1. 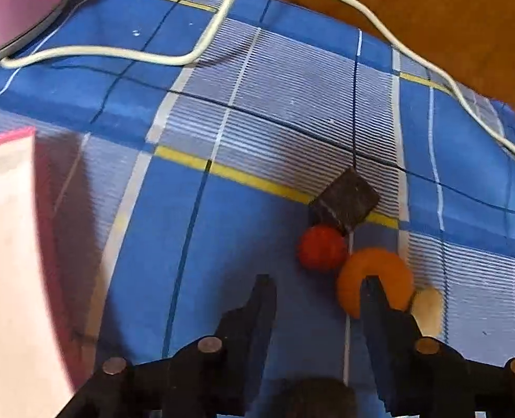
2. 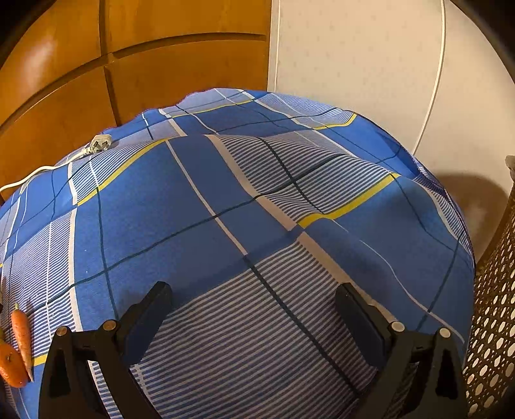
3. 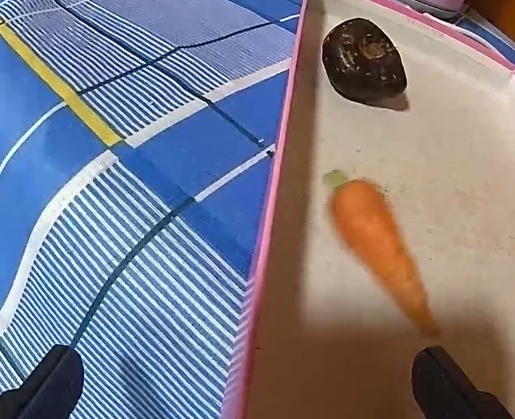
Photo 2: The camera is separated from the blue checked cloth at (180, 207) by 15.3cm.
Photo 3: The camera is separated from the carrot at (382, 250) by 13.8cm.
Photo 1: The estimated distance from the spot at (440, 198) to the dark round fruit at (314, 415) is 18.8cm.
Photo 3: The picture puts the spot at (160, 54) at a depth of 19.4cm.
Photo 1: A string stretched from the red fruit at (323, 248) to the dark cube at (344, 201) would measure 2.8cm.
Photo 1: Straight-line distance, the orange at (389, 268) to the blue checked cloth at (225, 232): 8.9cm.
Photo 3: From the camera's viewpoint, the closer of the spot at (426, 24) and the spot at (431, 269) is the spot at (431, 269).
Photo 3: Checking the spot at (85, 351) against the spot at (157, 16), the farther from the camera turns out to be the spot at (157, 16).
